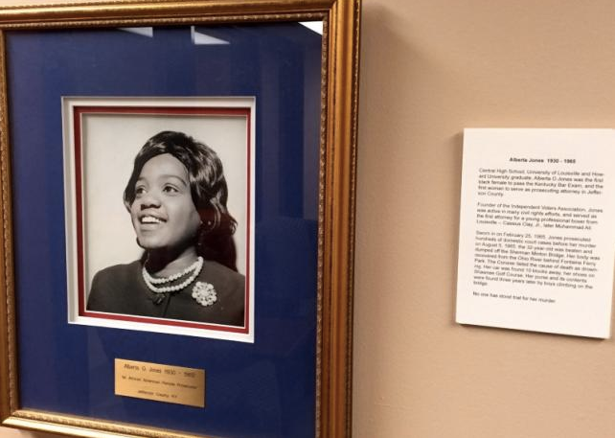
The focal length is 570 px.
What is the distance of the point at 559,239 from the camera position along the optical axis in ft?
1.45

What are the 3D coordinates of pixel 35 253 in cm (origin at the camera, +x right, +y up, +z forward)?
(-26, -3, 54)

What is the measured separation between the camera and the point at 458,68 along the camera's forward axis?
1.49ft

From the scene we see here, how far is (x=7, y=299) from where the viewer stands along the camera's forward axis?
1.80 feet

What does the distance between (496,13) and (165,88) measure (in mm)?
276

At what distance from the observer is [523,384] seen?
465mm

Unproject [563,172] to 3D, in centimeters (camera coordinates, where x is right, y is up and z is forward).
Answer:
(20, 4, 44)

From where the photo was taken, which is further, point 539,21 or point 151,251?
point 151,251

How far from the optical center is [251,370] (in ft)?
1.63

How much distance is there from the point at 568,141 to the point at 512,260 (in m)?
0.10

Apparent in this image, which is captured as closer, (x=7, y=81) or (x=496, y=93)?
(x=496, y=93)

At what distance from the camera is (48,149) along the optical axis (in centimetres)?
53

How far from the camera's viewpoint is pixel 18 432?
59cm

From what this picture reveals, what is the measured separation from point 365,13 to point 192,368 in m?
0.34

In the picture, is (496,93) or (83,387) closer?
(496,93)

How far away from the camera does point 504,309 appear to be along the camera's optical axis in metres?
0.46

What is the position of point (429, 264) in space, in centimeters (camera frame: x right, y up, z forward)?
(10, -4, 47)

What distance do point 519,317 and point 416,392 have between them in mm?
107

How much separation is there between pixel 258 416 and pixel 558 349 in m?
0.26

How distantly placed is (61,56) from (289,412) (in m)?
0.37

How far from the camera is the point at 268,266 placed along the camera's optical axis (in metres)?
0.48
